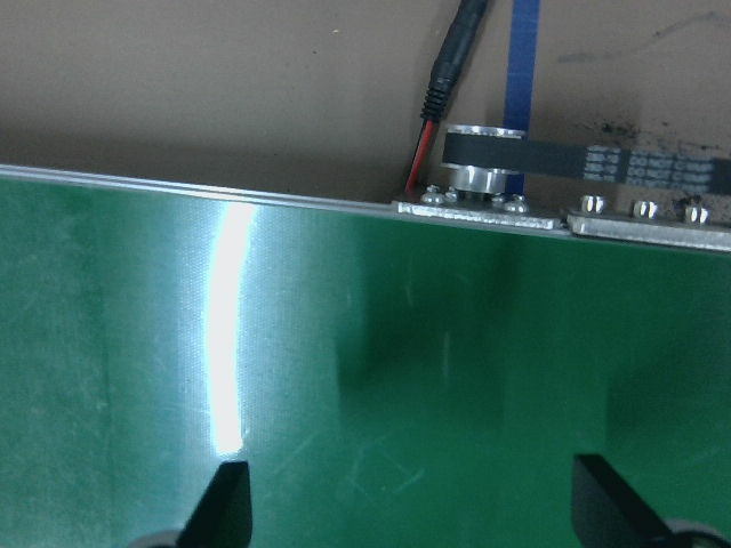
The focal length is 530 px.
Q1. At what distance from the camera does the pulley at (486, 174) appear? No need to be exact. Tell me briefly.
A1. Maybe 7 in.

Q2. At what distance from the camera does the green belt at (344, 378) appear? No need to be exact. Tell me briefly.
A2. Maybe 7 in.

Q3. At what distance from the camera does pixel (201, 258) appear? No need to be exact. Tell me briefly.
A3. Maybe 7 in.

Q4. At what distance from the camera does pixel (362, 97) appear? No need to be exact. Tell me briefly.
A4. Maybe 8 in.

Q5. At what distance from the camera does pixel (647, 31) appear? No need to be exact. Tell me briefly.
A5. Maybe 8 in.

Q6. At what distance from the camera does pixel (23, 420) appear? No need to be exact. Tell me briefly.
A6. Maybe 8 in.

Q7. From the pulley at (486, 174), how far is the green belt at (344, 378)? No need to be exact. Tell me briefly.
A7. 3 in or so.

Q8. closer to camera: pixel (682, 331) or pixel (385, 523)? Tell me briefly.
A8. pixel (682, 331)

